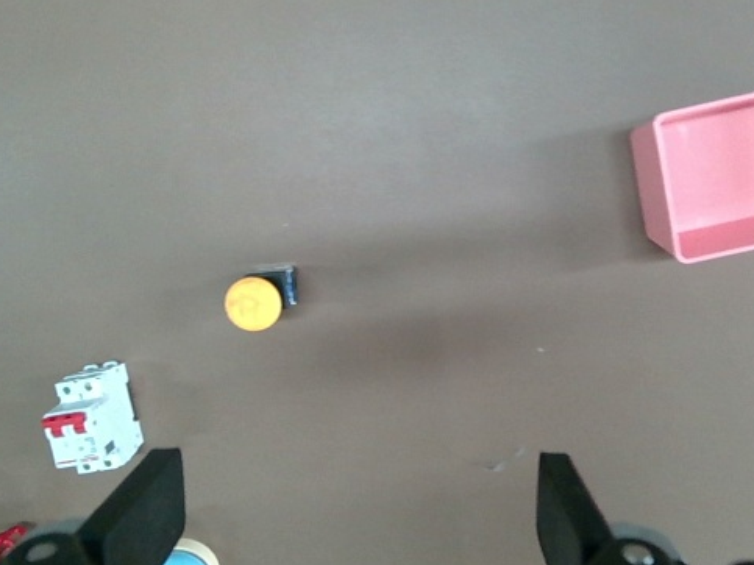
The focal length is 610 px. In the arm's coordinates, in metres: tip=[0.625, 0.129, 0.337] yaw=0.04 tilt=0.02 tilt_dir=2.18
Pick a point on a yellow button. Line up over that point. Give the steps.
Yellow button: pixel (252, 297)
Spot straight below the gripper: (394, 280)
Error right in the picture ≈ -0.099 m
Error up in the picture ≈ 0.001 m
Picture right, in the arm's axes = (cos(yaw), sin(yaw)) = (cos(0.04), sin(0.04)) = (0.999, 0.040)
Picture up, in the arm's axes = (-sin(yaw), cos(yaw)) = (-0.040, 0.999)
Move = error right × picture right + error up × picture up = -0.099 × (0.999, 0.040) + 0.001 × (-0.040, 0.999) = (-0.099, -0.003) m
Target = tip + move = (0.625, 0.129) + (-0.099, -0.003) = (0.526, 0.126) m
Distance to move = √((-0.099)² + (-0.003)²) = 0.099 m
Lined up to begin with (within 0.02 m)? 0.099 ≥ 0.02, so no
